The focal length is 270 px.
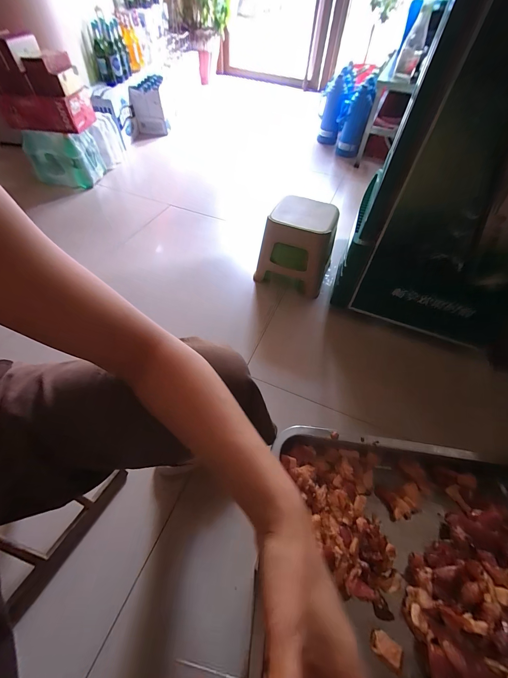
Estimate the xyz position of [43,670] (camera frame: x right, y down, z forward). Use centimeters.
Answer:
(-39.4, 62.1, 51.0)

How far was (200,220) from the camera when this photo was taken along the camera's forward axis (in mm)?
1597

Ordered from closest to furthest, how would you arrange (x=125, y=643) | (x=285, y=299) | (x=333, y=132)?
(x=125, y=643), (x=285, y=299), (x=333, y=132)

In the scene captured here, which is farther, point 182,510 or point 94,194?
point 94,194

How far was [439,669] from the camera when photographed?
0.249 m

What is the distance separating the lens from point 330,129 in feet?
6.769

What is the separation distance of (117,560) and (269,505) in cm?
69.2

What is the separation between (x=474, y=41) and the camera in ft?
1.661

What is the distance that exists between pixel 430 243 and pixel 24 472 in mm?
965

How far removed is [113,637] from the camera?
1.836 feet

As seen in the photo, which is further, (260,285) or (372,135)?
(372,135)

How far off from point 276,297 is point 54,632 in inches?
43.85

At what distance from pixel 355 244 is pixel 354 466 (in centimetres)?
69.1

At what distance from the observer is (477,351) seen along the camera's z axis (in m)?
0.860

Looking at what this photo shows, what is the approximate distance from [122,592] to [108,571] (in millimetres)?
58

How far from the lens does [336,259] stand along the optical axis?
4.259 feet

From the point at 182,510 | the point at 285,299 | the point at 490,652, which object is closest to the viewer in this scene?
the point at 490,652

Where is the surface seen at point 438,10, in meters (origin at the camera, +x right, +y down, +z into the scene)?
(0.802, -1.431, 1.186)

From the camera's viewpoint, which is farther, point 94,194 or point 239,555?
point 94,194

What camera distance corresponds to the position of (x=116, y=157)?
1.850 m

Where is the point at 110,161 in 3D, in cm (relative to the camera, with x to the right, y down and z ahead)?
(-93.5, -115.6, 177.9)

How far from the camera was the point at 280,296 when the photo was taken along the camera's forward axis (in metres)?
1.168

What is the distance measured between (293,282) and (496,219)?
0.628 m
